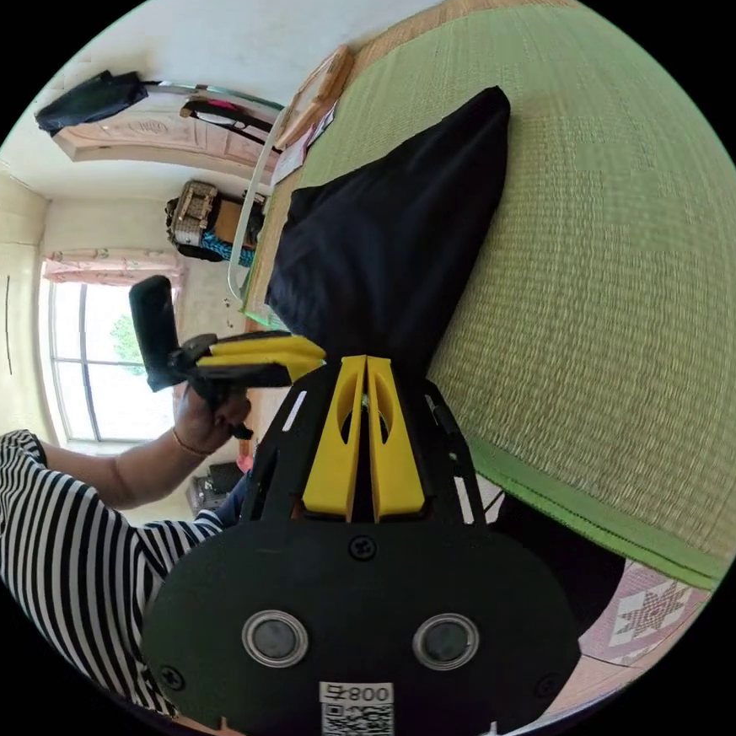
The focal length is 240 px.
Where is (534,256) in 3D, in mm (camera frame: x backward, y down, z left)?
(-128, -75, -113)

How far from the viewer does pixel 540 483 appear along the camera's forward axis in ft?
0.396

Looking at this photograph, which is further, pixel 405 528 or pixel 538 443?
pixel 538 443

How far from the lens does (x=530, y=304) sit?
0.130m

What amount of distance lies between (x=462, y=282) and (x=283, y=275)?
31.0cm

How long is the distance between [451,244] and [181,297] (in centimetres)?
336.9

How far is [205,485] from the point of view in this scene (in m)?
2.962

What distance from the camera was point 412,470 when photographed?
69mm

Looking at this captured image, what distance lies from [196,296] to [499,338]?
11.145 feet

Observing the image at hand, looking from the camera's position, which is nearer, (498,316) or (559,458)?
(559,458)

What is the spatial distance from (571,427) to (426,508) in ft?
0.363

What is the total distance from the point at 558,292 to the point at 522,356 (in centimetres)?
4.8

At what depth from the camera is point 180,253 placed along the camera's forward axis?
6.678 feet

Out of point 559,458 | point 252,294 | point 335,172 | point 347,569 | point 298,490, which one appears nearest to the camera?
point 347,569

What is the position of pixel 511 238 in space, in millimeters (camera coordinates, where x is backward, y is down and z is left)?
(-141, -95, -105)

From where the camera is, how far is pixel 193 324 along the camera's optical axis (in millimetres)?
2601

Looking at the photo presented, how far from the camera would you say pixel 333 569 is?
40 mm

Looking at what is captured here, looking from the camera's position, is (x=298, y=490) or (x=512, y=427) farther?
(x=512, y=427)

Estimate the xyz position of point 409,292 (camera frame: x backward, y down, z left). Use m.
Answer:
(-0.197, -0.065, -0.036)

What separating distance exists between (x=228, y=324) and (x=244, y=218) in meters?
2.555

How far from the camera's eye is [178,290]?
231.0cm

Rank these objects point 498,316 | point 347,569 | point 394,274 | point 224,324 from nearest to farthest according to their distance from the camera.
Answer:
1. point 347,569
2. point 498,316
3. point 394,274
4. point 224,324

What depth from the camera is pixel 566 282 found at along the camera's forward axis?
0.111 m
